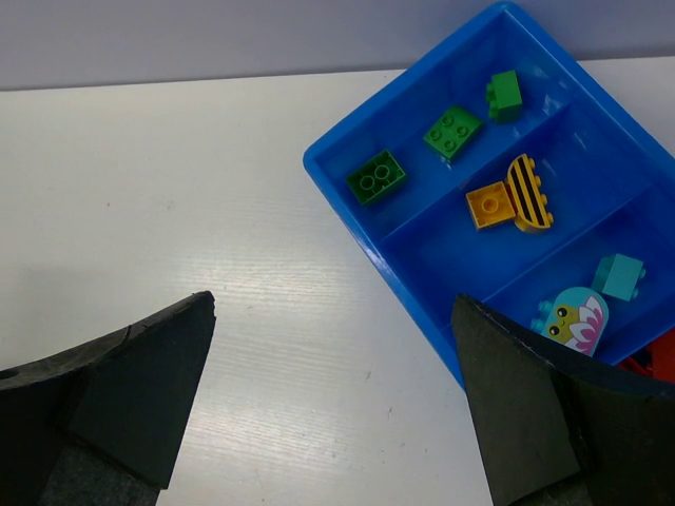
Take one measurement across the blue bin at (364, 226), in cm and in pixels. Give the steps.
True span ≈ 25.9 cm
Opposite edges: (416, 62), (628, 357)
Span in the image = √((628 − 416)² + (357 − 62)²) = 363 px
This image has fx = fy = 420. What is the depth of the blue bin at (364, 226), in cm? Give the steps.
Distance = focal length × true span ÷ span in the image = 420 × 25.9 ÷ 363 = 30.0 cm
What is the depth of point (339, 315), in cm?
39.0
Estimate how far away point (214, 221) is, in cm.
43.5
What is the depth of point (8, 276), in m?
0.492
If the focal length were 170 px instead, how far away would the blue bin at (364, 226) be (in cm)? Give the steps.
Distance = focal length × true span ÷ span in the image = 170 × 25.9 ÷ 363 = 12.1 cm
